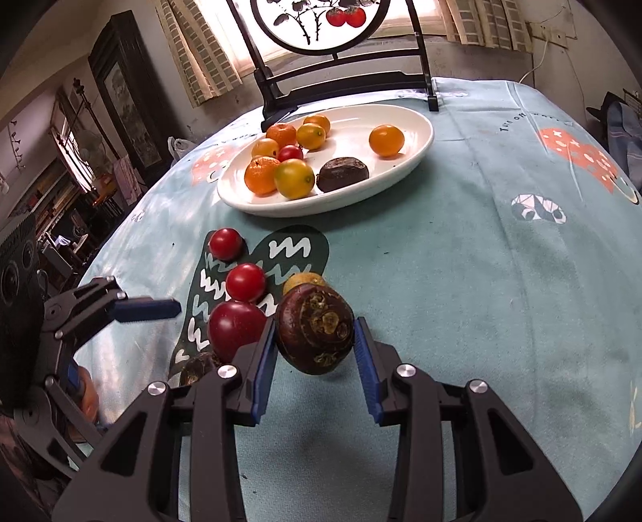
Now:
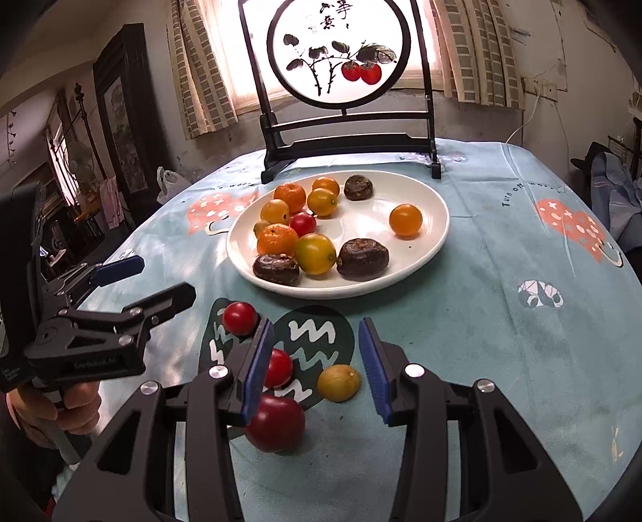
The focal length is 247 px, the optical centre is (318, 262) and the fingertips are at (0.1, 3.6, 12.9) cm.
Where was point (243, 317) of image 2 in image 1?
[227, 241]
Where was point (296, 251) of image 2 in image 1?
[276, 177]
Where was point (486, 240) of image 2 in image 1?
[477, 157]
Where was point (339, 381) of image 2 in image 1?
[301, 285]
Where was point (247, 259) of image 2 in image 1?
[237, 193]
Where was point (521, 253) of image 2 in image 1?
[517, 169]
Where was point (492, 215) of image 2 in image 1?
[487, 137]
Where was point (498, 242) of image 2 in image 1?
[491, 160]
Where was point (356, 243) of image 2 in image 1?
[334, 162]
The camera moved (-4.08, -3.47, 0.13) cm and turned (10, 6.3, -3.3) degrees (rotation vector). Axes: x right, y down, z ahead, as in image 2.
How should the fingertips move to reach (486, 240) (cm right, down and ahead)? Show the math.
In image 1: (477, 157)
Lens distortion: large, but it has little effect on this depth
Corrected for the turn = (477, 157) rotated by (-10, -6.3, 3.3) degrees = (438, 217)
Shift in x = 438 − 486 = -48 px
Pixels from centre = 438 − 318 = 120 px
Depth = (focal length × move right − pixels from centre × move ahead) / shift = (247 × (-4.08) − 120 × 0.13) / (-48) = (-1007.76 − 15.6) / (-48) = -1023.36 / (-48) = 21.3 cm
Right of the camera ≈ 17.4 cm
Down from the camera ≈ -2.3 cm
Offset = (right, down, depth) − fingertips = (17.4, -2.3, 21.3) − (0.1, 3.6, 12.9) = (17.3, -5.9, 8.4) cm
Between the fingers? no
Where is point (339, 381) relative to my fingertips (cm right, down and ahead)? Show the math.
In image 1: (301, 285)
Lens distortion: small
Corrected for the turn = (301, 285) rotated by (-10, -6.3, 3.3) degrees = (270, 328)
Shift in x = 270 − 339 = -69 px
Pixels from centre = 270 − 318 = -48 px
Depth = (focal length × move right − pixels from centre × move ahead) / shift = (247 × (-4.08) − (-48) × 0.13) / (-69) = (-1007.76 − (-6.24)) / (-69) = -1001.52 / (-69) = 14.5 cm
Right of the camera ≈ 1.4 cm
Down from the camera ≈ 7.7 cm
Offset = (right, down, depth) − fingertips = (1.4, 7.7, 14.5) − (0.1, 3.6, 12.9) = (1.3, 4.1, 1.6) cm
Between the fingers? no
